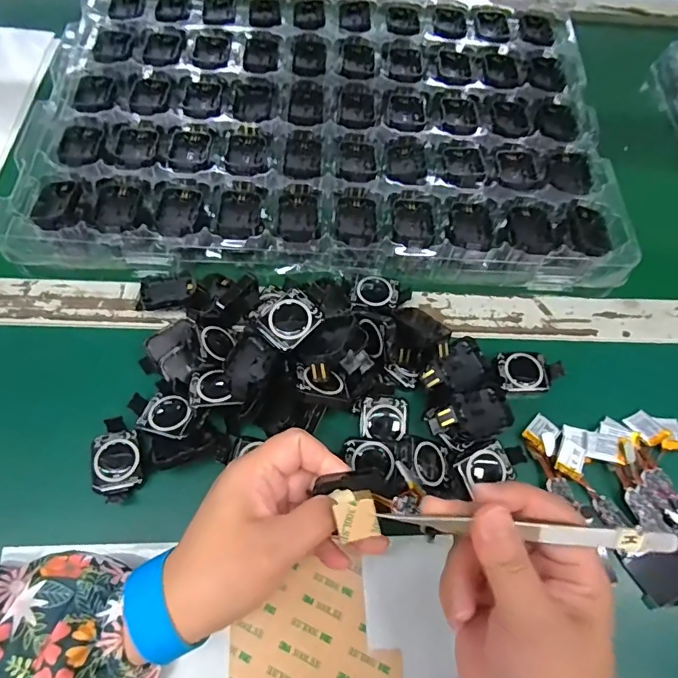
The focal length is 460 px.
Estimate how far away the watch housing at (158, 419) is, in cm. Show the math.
Edge pixels: (129, 401), (196, 417)
True span: about 4.6 cm
Span in the image = sqrt((196 - 129)^2 + (417 - 401)^2) = 69 px
Depth = focal length * true span / span in the image = 460 * 4.6 / 69 = 30.7 cm
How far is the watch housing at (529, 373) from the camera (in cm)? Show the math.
Edge pixels: (497, 373), (564, 373)
True span: about 5.0 cm
Span in the image = 564 - 497 = 67 px
Depth = focal length * true span / span in the image = 460 * 5.0 / 67 = 34.3 cm
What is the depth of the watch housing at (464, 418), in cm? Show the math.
Edge pixels: (431, 432), (508, 404)
True span: about 5.6 cm
Span in the image = sqrt((508 - 431)^2 + (432 - 404)^2) = 82 px
Depth = focal length * true span / span in the image = 460 * 5.6 / 82 = 31.4 cm
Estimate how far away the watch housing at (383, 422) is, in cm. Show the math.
Edge pixels: (359, 419), (407, 419)
True span: about 3.3 cm
Span in the image = 407 - 359 = 48 px
Depth = focal length * true span / span in the image = 460 * 3.3 / 48 = 31.6 cm
